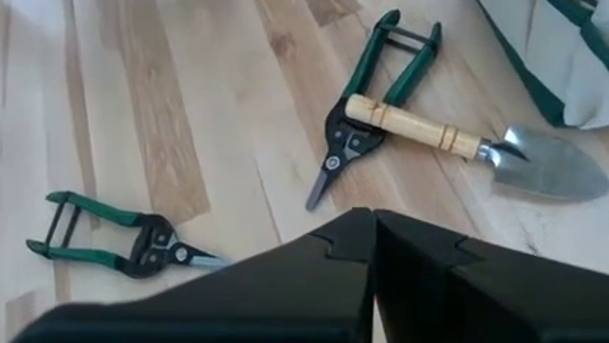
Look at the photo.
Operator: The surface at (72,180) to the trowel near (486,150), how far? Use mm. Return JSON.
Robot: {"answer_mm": 330}
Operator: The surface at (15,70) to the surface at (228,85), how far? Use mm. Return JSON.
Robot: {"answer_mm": 242}
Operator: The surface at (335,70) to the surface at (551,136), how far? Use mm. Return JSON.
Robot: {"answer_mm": 165}
